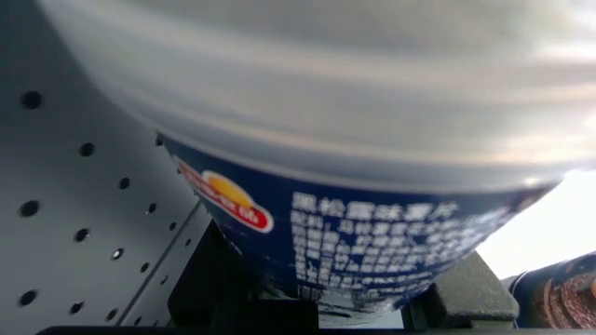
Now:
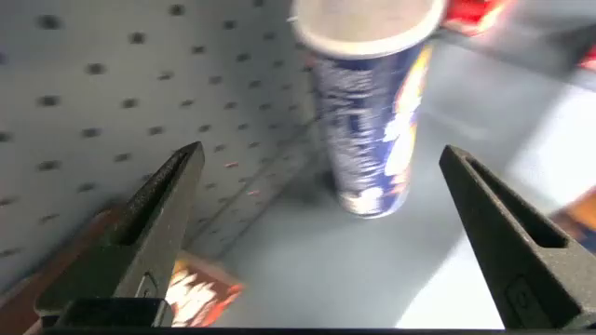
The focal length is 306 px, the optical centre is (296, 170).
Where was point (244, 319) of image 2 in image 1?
out of view
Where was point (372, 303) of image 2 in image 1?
out of view
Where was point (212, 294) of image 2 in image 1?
out of view
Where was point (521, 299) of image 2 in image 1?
on the gripper
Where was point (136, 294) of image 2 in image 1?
on the gripper
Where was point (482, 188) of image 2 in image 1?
on the gripper
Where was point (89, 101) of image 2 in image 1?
out of view
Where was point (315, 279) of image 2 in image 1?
out of view
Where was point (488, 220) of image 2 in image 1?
on the gripper
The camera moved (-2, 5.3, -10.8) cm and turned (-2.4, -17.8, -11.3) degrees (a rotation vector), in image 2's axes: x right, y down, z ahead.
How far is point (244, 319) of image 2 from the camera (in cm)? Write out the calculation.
In image 1: out of view, so can't triangulate
Depth ≈ 26.7 cm
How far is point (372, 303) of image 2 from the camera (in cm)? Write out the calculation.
In image 1: out of view, so can't triangulate
Depth ≈ 25.5 cm
